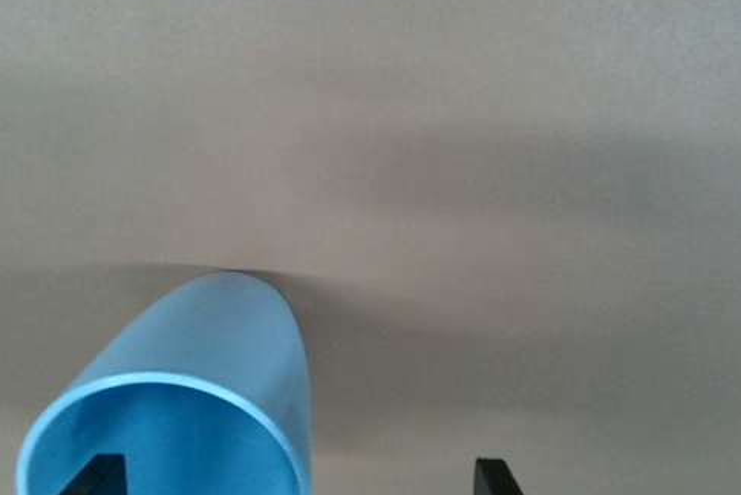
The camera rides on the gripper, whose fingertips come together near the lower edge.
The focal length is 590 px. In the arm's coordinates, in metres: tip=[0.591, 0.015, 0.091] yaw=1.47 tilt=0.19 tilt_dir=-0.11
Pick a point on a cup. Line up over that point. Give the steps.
Cup: pixel (181, 477)
Spot straight below the gripper: (306, 471)
Gap right in the picture: about -0.048 m
Gap up in the picture: about -0.032 m
Picture right, in the arm's axes = (cos(yaw), sin(yaw)) = (cos(1.47), sin(1.47)) = (0.101, 0.995)
Picture up, in the arm's axes = (-sin(yaw), cos(yaw)) = (-0.995, 0.101)
Move = gap right * picture right + gap up * picture up = -0.048 * (0.101, 0.995) + (-0.032) * (-0.995, 0.101) = (0.027, -0.051) m
Goal = tip + move = (0.591, 0.015) + (0.027, -0.051) = (0.618, -0.036) m
Distance to move = sqrt(0.027^2 + (-0.051)^2) = 0.058 m
Already lined up (within 0.02 m)? 0.058 >= 0.02, so no
